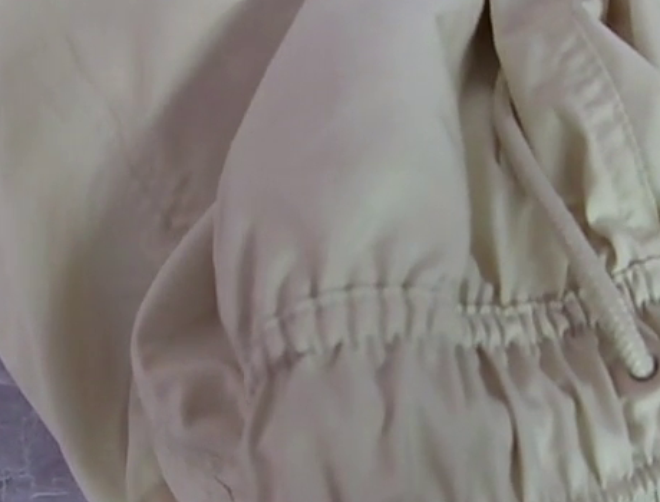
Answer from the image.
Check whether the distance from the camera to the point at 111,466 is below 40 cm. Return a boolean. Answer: true
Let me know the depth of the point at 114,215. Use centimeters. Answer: 23.5
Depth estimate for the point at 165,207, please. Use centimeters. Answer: 23.3
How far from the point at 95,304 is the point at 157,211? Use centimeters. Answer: 4.6
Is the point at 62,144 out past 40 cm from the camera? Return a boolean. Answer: false
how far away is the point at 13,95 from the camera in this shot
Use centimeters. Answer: 24.9
